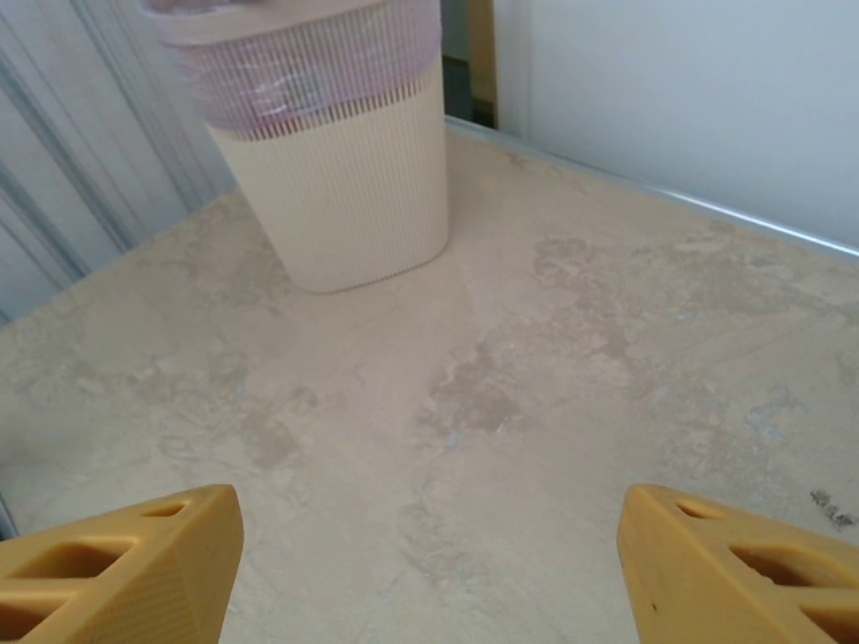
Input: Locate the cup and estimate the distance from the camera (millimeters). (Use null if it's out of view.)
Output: null
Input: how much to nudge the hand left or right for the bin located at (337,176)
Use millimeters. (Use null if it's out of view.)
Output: 88 millimetres left or so.
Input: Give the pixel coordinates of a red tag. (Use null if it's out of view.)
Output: null
